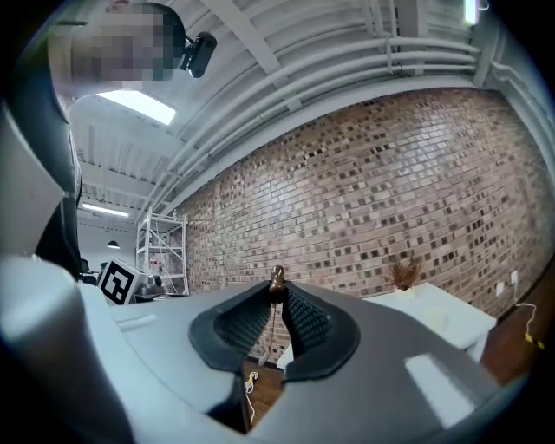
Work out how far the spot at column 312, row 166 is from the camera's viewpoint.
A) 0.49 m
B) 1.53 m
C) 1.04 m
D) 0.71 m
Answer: C
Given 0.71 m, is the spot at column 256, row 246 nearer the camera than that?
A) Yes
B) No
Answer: B
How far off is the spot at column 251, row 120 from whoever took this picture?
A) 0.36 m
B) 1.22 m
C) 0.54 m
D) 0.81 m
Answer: B
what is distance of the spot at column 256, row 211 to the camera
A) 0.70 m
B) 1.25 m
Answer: B
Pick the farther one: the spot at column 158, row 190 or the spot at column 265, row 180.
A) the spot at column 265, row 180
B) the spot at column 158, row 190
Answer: B
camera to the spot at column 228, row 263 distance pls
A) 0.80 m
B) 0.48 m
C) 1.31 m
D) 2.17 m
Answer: C
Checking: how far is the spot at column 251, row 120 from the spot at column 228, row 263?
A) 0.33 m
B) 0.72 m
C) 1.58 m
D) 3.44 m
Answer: C
